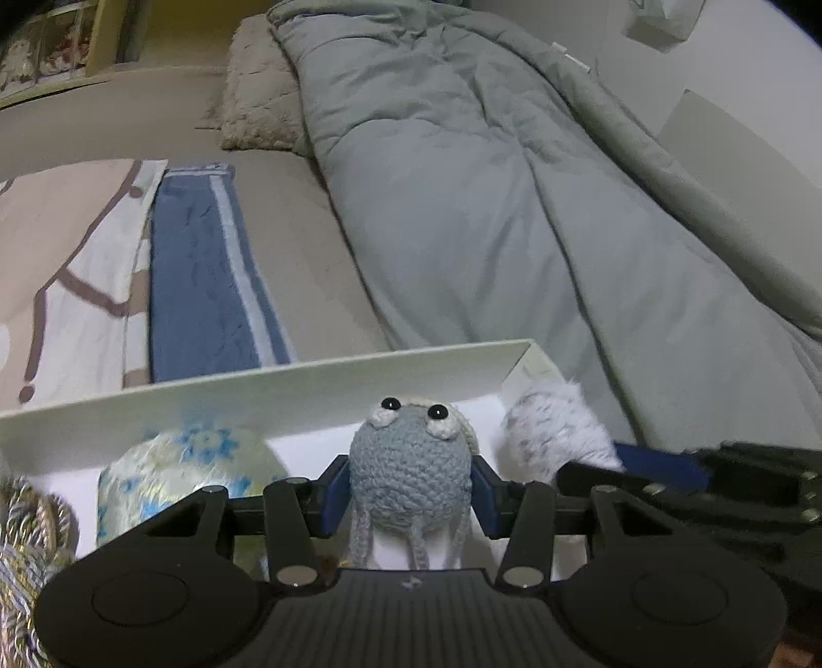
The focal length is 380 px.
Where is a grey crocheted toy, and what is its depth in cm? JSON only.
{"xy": [409, 462], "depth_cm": 12.4}
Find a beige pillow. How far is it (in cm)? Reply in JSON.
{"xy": [261, 98], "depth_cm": 41.7}
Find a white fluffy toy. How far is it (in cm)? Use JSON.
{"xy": [546, 430], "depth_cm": 17.4}
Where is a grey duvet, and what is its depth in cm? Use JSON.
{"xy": [483, 172], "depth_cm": 29.8}
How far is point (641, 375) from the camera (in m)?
0.196
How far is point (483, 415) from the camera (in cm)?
23.7
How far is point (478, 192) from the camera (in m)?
0.281
